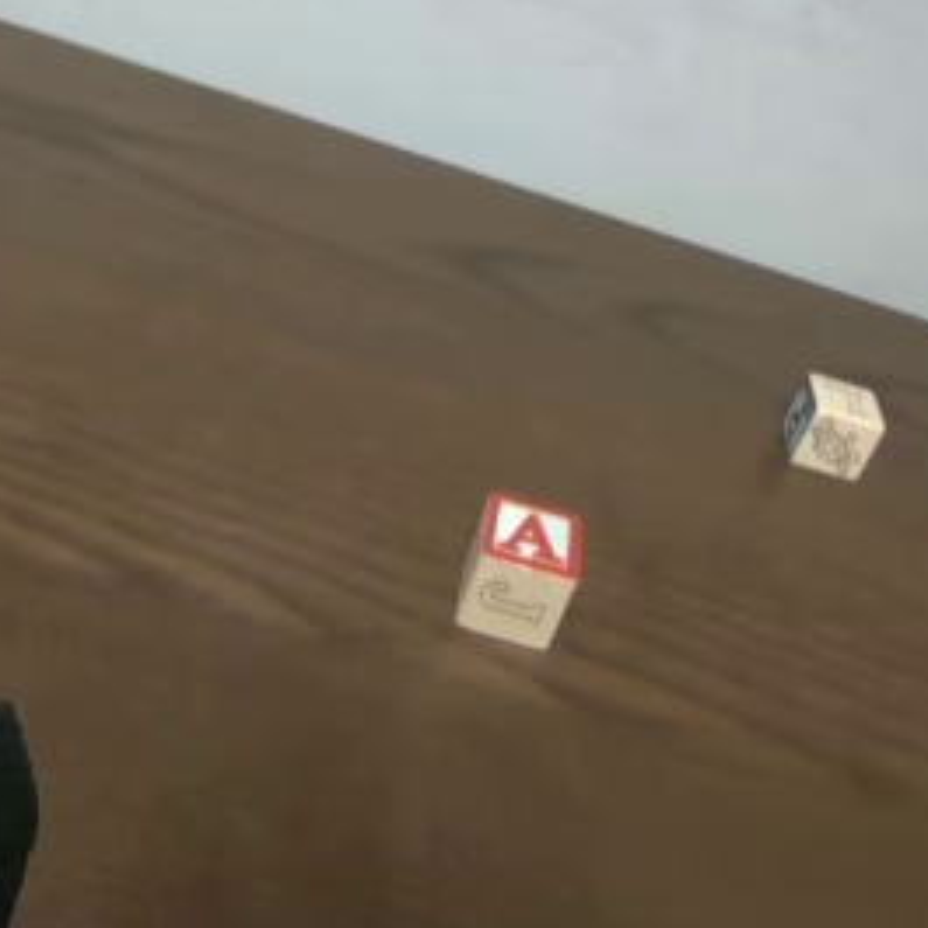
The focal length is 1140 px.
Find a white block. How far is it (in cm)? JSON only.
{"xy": [835, 425], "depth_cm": 45.7}
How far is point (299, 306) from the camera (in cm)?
45.6
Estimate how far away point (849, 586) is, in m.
0.414
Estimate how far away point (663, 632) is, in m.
0.364
